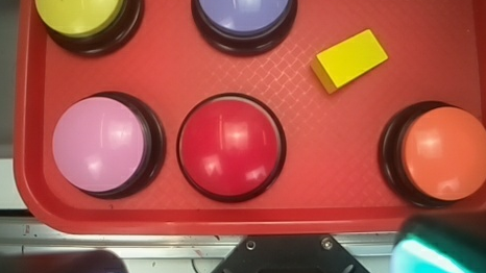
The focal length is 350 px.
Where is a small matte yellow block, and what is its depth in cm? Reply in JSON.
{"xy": [349, 58], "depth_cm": 27.1}
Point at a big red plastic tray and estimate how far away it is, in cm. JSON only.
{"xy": [260, 204], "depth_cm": 28.2}
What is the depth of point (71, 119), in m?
0.248
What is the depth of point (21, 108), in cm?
26.7
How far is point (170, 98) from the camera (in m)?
0.285
